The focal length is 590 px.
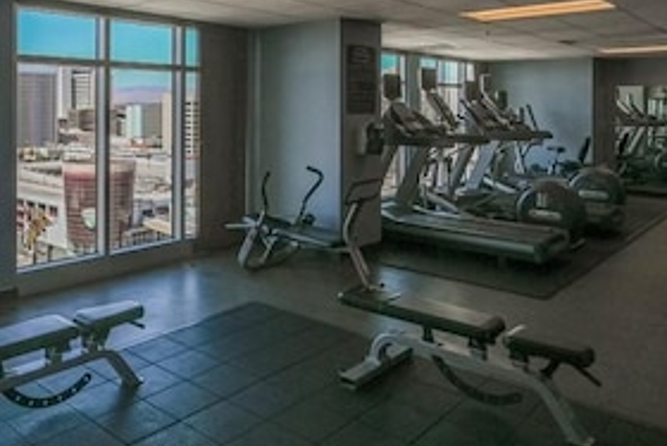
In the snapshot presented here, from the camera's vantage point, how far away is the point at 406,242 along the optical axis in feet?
23.4

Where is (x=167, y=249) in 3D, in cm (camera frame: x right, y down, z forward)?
(-182, 25, 631)

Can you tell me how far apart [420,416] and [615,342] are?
189 centimetres

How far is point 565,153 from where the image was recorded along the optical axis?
1166 cm

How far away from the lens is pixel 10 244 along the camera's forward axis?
4.79 metres

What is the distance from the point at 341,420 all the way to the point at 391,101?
11.7ft

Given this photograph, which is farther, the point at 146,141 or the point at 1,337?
the point at 146,141

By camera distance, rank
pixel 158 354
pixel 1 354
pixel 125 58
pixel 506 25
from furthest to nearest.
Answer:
pixel 506 25 > pixel 125 58 > pixel 158 354 > pixel 1 354

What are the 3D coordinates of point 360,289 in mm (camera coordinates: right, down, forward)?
(133, 383, 3958)

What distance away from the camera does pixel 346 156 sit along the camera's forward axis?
6.32 meters

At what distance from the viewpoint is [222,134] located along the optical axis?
22.0ft

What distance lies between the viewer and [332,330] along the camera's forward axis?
14.8 feet

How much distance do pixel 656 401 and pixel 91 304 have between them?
3.87 m

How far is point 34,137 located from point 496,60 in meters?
9.40

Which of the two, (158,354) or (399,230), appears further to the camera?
(399,230)

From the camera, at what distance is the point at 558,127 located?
38.7ft

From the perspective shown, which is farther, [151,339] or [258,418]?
[151,339]

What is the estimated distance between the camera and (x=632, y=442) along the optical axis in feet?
10.8

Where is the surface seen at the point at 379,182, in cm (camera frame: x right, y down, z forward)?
(33, -36, 482)

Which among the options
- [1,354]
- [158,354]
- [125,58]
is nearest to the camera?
[1,354]

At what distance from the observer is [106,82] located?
5.36 meters

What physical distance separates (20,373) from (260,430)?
128cm

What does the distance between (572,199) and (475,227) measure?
1.41m
